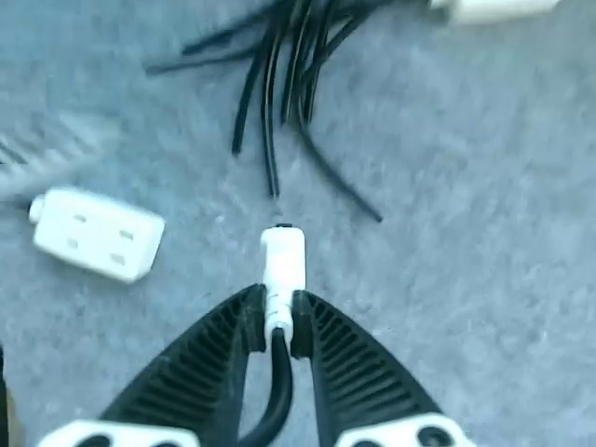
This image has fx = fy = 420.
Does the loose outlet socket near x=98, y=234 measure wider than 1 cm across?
Yes.
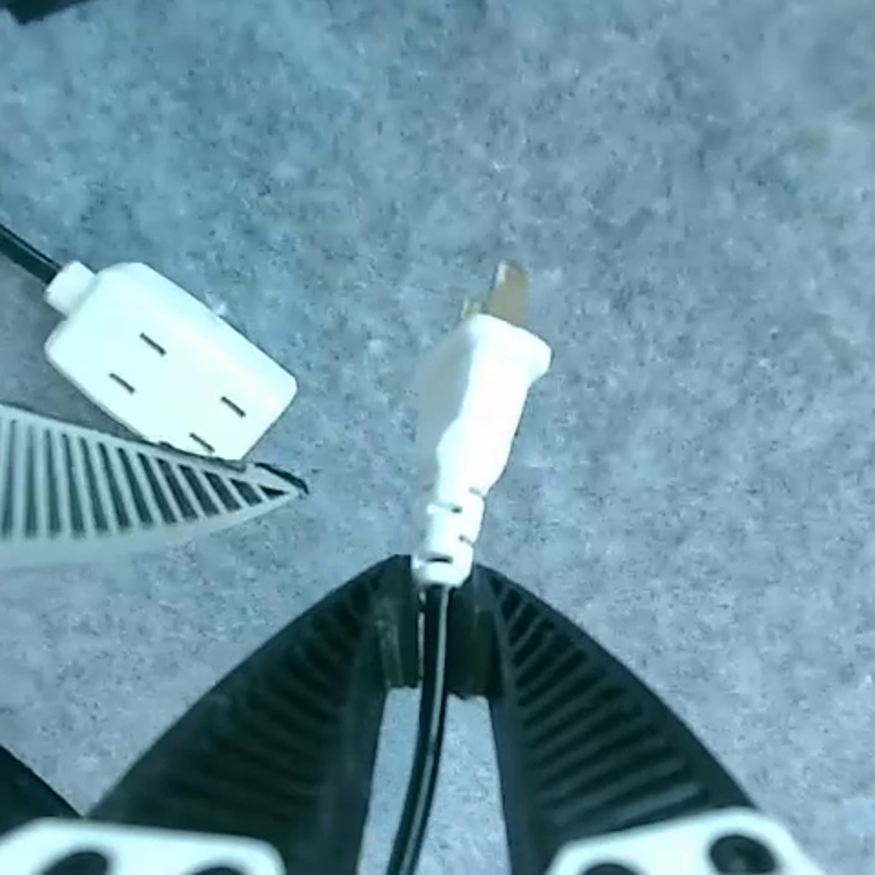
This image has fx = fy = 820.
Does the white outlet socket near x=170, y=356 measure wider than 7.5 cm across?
No.
